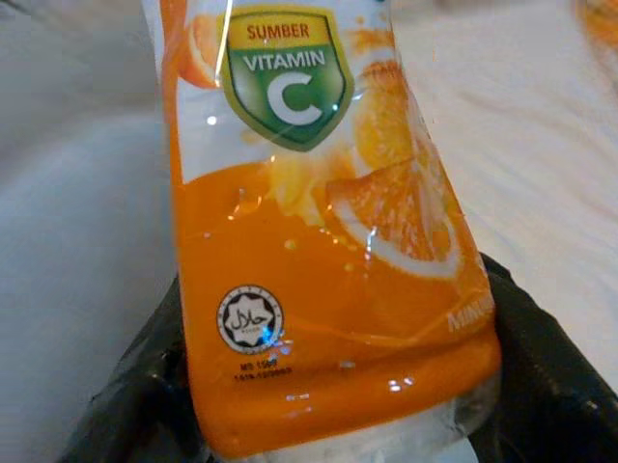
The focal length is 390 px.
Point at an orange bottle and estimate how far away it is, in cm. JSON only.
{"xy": [319, 222], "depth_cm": 5.9}
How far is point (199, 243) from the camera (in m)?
0.059
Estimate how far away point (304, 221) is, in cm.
5.9
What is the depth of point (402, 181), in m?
0.064
